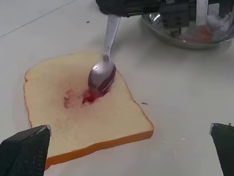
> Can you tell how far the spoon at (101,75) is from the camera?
The distance between the lens and the spoon at (101,75) is 9.7 in.
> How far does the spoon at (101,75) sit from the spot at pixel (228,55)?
Measured point to point, the spot at pixel (228,55) and the spoon at (101,75) are 7.0 in apart.
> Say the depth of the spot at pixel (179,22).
The spot at pixel (179,22) has a depth from the camera of 9.9 in.
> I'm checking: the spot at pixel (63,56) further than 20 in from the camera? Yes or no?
no
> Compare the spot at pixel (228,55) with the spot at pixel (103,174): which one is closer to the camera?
Between the spot at pixel (228,55) and the spot at pixel (103,174), the one more in the foreground is the spot at pixel (103,174).
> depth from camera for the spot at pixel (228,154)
From where the picture was taken, the spot at pixel (228,154) is about 3.4 in away.
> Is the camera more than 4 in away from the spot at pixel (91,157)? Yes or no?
yes
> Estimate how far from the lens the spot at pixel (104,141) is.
Seen from the camera, the spot at pixel (104,141) lies at a depth of 7.5 in.
